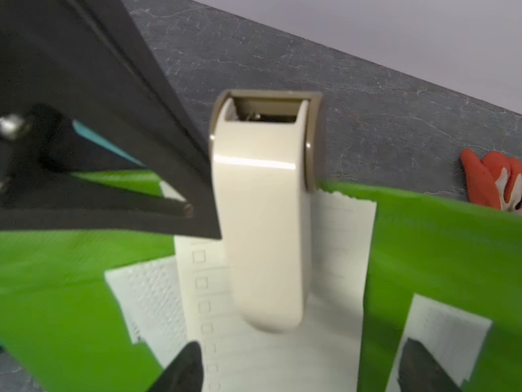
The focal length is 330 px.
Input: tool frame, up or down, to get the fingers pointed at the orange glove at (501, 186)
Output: down
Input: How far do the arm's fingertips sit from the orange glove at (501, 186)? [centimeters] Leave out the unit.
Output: 35.5
